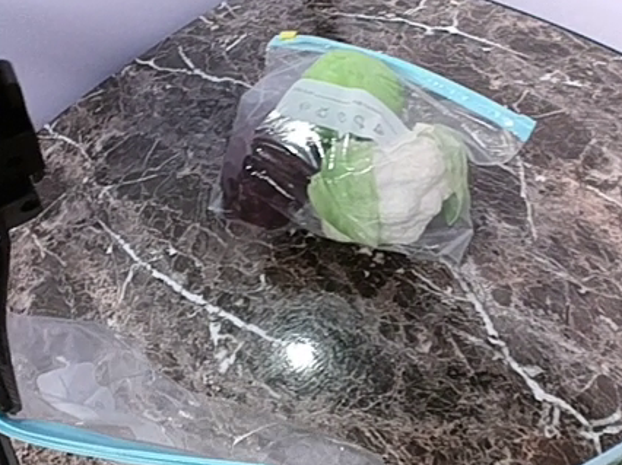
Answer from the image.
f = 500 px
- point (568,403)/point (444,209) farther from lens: Point (444,209).
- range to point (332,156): 0.312 m.
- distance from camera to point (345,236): 0.326 m.
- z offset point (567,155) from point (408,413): 0.092 m.
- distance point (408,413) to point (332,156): 0.170 m.
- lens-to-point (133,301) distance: 0.405 m.
